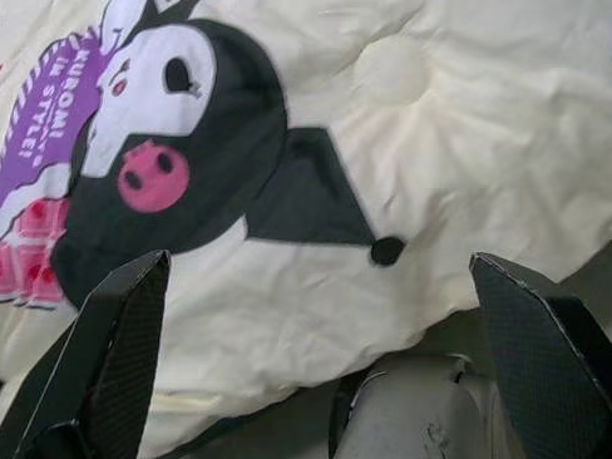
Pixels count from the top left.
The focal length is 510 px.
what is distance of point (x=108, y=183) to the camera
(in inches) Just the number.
10.8

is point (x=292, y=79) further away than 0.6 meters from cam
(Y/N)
N

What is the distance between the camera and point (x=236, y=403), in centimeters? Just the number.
25.7

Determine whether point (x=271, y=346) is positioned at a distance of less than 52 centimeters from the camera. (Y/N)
Y

